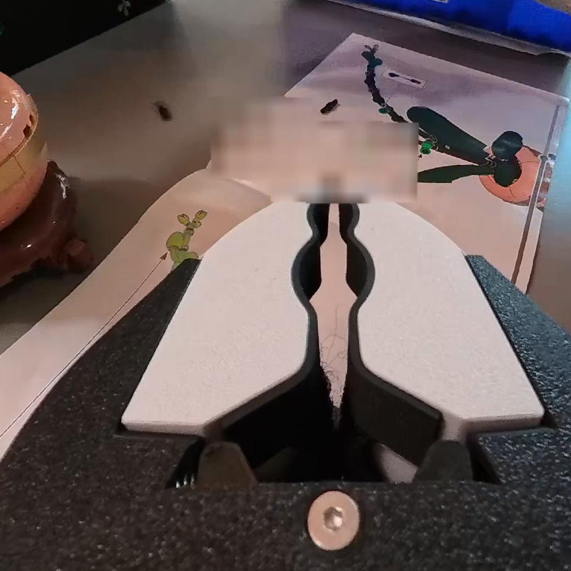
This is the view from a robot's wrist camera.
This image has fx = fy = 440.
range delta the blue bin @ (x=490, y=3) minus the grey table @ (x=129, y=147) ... 4.4cm
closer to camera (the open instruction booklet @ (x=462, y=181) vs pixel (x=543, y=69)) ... The open instruction booklet @ (x=462, y=181)
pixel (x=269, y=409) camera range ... 7.2cm
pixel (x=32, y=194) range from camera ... 17.4cm
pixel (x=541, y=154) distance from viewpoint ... 24.8cm
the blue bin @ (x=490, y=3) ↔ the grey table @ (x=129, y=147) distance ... 28.8cm
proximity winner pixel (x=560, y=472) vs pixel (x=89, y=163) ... Pixel (x=560, y=472)
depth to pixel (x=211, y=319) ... 8.5cm
